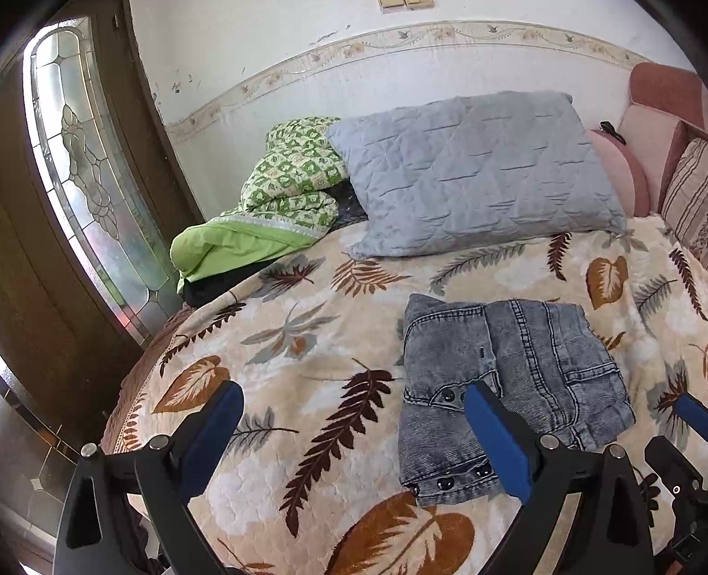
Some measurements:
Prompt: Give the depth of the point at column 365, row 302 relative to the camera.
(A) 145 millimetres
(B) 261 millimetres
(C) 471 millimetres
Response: C

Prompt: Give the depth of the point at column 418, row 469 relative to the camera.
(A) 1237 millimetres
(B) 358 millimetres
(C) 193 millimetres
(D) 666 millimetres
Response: C

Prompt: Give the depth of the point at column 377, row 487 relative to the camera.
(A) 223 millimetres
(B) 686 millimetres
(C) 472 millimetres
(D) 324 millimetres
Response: A

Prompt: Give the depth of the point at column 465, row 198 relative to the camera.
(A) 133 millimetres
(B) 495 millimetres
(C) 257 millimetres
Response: B

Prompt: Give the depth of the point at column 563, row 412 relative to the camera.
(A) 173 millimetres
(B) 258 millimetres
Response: A

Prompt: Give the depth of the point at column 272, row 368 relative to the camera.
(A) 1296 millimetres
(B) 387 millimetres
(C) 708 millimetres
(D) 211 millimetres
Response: B

